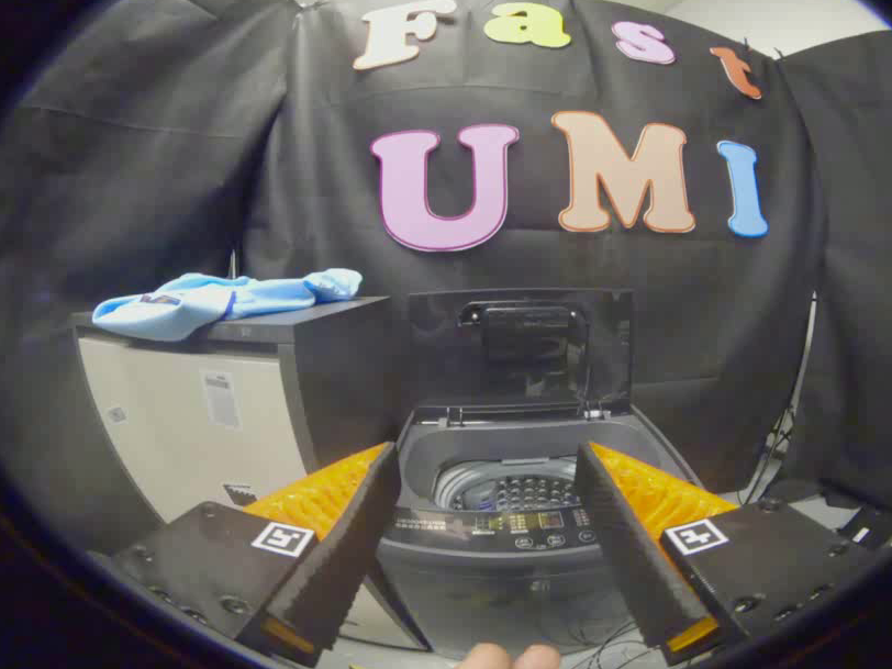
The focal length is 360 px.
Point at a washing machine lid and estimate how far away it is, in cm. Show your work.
Location: (520, 349)
Opposite edges: (412, 356), (631, 346)
Size in pixels = √((631 − 412)² + (356 − 346)²) = 219 px
Real size ≈ 33.7 cm
Depth = focal length × real size / size in pixels = 360 × 33.7 / 219 = 55.4 cm
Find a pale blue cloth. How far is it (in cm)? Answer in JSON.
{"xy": [198, 300], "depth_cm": 21.7}
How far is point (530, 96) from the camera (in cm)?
68.4
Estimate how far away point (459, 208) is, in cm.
71.7
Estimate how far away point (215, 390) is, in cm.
23.1
